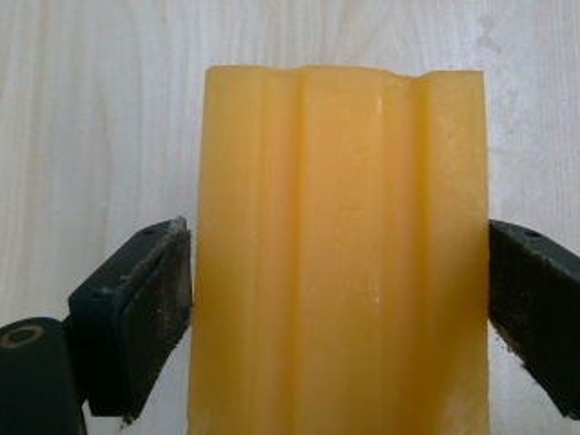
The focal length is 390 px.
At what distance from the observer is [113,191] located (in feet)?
0.612

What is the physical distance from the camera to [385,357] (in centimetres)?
7.8

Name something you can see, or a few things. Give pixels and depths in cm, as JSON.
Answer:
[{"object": "block", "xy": [341, 252], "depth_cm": 7.9}]

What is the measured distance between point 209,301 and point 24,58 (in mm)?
187

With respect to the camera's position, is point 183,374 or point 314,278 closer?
point 314,278

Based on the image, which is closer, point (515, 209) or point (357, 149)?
point (357, 149)

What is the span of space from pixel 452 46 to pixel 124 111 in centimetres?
16.1

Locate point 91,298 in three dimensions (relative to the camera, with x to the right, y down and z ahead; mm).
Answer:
(-32, 13, 64)

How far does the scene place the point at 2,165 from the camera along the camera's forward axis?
189 millimetres

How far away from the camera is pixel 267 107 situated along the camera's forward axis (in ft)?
0.325

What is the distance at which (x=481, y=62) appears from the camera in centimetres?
18.6

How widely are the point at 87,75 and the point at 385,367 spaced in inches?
7.53

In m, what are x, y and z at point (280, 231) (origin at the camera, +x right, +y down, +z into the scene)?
(-0.002, 0.003, 0.088)

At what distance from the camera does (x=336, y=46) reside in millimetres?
189

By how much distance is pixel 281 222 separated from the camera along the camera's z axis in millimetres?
93

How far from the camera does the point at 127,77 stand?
19.2 centimetres

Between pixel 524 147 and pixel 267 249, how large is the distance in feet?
0.509

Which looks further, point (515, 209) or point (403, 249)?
point (515, 209)
